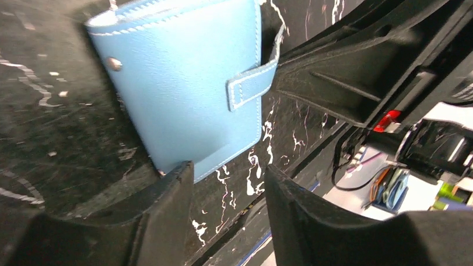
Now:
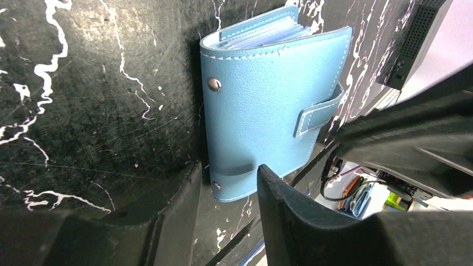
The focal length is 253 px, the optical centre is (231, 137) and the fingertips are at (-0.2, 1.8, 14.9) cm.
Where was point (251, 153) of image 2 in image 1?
[185, 134]
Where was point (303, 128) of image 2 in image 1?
[236, 99]
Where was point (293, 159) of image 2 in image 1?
[240, 136]
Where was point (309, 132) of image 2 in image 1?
[247, 104]
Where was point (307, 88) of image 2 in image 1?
[224, 56]
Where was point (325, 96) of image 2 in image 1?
[251, 63]
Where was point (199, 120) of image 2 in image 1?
[121, 105]
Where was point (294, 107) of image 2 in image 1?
[216, 78]
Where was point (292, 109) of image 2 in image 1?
[214, 80]
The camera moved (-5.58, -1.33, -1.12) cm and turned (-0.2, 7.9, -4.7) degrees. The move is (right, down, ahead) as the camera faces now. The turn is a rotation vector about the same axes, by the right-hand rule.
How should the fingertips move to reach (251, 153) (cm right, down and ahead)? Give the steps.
Same point in image 1: (185, 134)
Lens distortion: small
With the camera's turn undone = (185, 134) rotated by (0.2, -7.9, 4.7) degrees = (148, 128)
Shift in x = 148 - 251 = -103 px
Pixels from centre = 148 - 231 = -83 px
Depth = (focal length * move right - pixels from centre * move ahead) / shift = (253 * (-5.58) - (-83) * (-1.12)) / (-103) = (-1411.74 - 92.96) / (-103) = -1504.7 / (-103) = 14.6 cm
Right of the camera = (x - centre x) * depth / focal length = (251 - 231) * 14.6 / 253 = 1.2 cm
Down from the camera = (y - centre y) * depth / focal length = (153 - 137) * 14.6 / 253 = 0.9 cm
From the fingertips = (right, down, depth) - fingertips = (1.2, 0.9, 14.6) - (-0.2, 1.8, 14.9) = (1.4, -0.9, -0.3) cm
Between the fingers? yes
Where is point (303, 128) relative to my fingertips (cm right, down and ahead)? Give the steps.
Same point in image 1: (236, 99)
Lens distortion: small
With the camera's turn undone = (236, 99) rotated by (0.2, -7.9, 4.7) degrees = (204, 97)
Shift in x = 204 - 303 = -99 px
Pixels from centre = 204 - 231 = -27 px
Depth = (focal length * move right - pixels from centre * move ahead) / shift = (253 * (-5.58) - (-27) * (-1.12)) / (-99) = (-1411.74 - 30.24) / (-99) = -1441.98 / (-99) = 14.6 cm
Right of the camera = (x - centre x) * depth / focal length = (303 - 231) * 14.6 / 253 = 4.2 cm
Down from the camera = (y - centre y) * depth / focal length = (128 - 137) * 14.6 / 253 = -0.5 cm
From the fingertips = (right, down, depth) - fingertips = (4.2, -0.5, 14.6) - (-0.2, 1.8, 14.9) = (4.4, -2.3, -0.3) cm
Between the fingers? no
